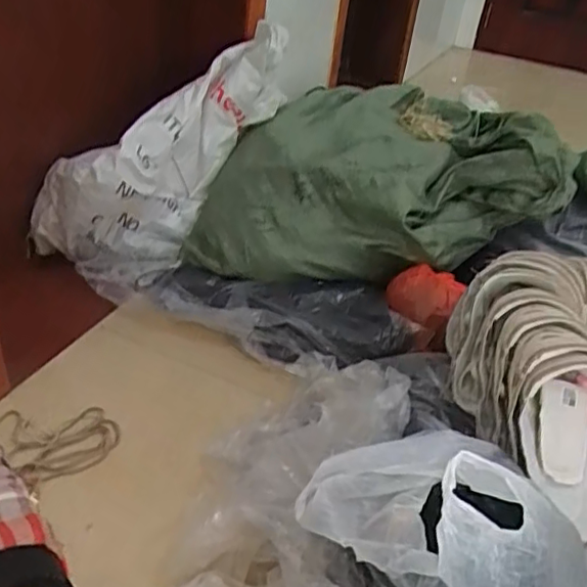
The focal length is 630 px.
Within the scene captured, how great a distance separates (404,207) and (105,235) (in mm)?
636

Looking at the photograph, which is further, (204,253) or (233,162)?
(233,162)

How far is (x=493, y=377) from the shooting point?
0.893m

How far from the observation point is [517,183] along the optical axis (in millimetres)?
1295

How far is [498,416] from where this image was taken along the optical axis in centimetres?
83.6

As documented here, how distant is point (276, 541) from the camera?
798 mm

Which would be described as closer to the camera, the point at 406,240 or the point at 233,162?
the point at 406,240

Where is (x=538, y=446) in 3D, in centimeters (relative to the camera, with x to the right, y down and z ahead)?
(32.2, 20.1, 82.3)

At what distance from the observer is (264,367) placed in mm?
1183

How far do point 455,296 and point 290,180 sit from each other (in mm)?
446

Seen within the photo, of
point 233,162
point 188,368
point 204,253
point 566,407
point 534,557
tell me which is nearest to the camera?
point 534,557

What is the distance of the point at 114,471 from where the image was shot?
1.089m

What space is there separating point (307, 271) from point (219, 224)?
0.859 feet

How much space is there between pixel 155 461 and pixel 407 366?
46.6 cm

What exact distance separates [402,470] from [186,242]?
81.9 centimetres

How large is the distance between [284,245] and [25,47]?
861mm

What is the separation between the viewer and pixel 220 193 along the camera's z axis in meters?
1.492

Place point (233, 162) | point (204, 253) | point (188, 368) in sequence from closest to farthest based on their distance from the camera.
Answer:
point (188, 368), point (204, 253), point (233, 162)

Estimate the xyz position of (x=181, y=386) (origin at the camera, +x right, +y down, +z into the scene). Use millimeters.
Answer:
(-213, 176, 1193)

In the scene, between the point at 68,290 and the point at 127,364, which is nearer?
the point at 127,364

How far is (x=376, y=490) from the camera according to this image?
27.01 inches

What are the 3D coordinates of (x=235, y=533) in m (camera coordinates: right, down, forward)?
(-0.079, 0.327, 0.853)

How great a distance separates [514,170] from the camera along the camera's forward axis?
130.4cm
